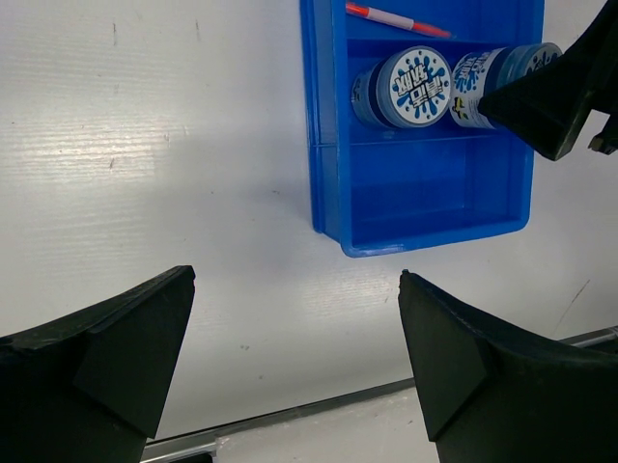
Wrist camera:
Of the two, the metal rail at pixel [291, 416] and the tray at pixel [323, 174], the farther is the metal rail.
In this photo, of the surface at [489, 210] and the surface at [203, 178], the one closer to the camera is the surface at [203, 178].
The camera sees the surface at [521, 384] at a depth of six centimetres.
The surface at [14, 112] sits twenty-nine centimetres from the camera.
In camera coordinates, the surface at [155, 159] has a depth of thirty-two centimetres.
